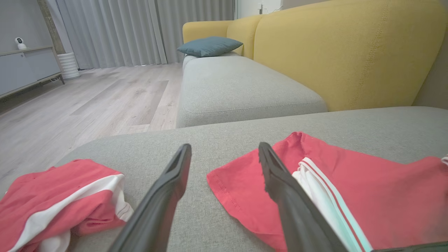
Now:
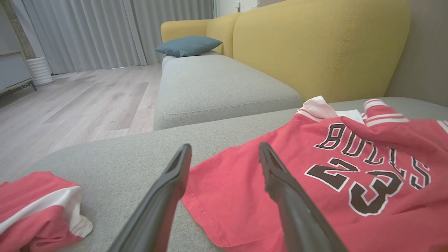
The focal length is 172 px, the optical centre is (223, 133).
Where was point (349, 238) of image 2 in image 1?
[381, 241]
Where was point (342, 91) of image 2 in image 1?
[369, 97]
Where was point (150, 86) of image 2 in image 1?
[170, 85]
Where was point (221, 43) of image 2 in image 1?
[241, 44]
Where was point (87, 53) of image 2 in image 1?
[112, 50]
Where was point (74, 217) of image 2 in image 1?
[120, 202]
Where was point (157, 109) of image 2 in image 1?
[181, 107]
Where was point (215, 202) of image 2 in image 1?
[247, 198]
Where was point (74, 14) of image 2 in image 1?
[102, 13]
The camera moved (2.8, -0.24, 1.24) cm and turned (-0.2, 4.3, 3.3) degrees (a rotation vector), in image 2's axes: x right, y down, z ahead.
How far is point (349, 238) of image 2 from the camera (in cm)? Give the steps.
Match in image 1: (381, 241)
Lens distortion: too large to triangulate
Estimated depth ≈ 15.2 cm
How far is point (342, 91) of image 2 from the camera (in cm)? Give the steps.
Match in image 1: (369, 97)
Lens distortion: small
Corrected for the turn = (369, 97) rotated by (0.2, -4.3, -3.3) degrees = (346, 91)
Shift in x = 346 - 342 = 4 px, too small to triangulate
Estimated depth ≈ 59.7 cm
